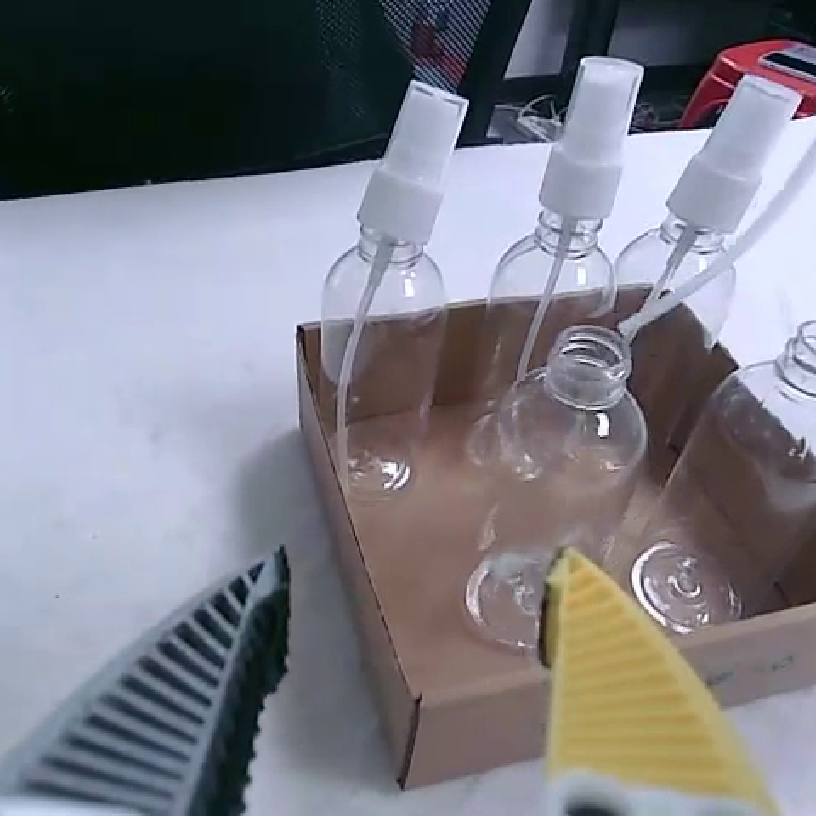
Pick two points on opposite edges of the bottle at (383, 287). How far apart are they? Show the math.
Actual size ~ 4.0 cm
Opposite edges: (326, 282), (444, 294)
Size in the image = sqrt((444 - 326)**2 + (294 - 282)**2) = 119 px
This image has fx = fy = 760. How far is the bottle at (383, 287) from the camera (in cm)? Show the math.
Distance from the camera = focal length * actual size / size in the image = 760 * 4.0 / 119 = 25.5 cm
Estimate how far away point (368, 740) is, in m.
0.245
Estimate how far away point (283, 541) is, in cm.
29.8
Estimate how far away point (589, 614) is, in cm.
11.7
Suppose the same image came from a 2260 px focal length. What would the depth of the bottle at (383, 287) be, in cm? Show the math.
Distance from the camera = focal length * actual size / size in the image = 2260 * 4.0 / 119 = 76.0 cm
